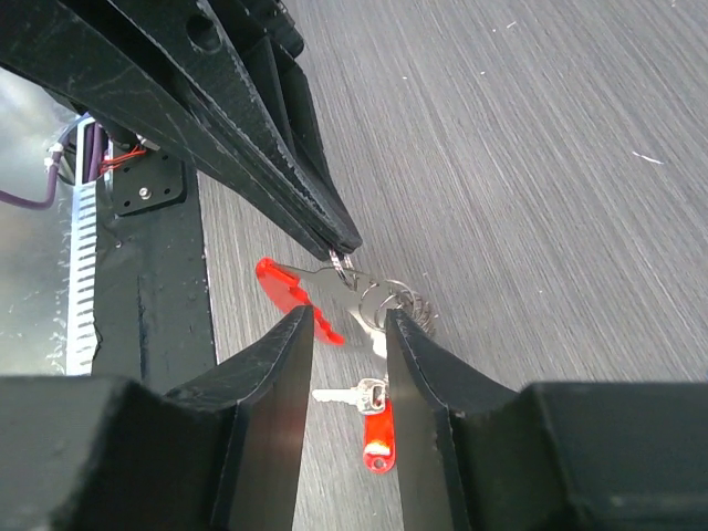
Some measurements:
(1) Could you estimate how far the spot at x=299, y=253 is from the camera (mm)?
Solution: 360 millimeters
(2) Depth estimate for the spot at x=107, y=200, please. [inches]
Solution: 16.2 inches
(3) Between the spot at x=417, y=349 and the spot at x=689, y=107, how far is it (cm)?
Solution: 39.4 centimeters
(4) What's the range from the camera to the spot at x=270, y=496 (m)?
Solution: 0.079 meters
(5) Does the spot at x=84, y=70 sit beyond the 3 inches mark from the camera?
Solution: Yes
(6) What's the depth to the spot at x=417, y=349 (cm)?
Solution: 10.2 centimeters
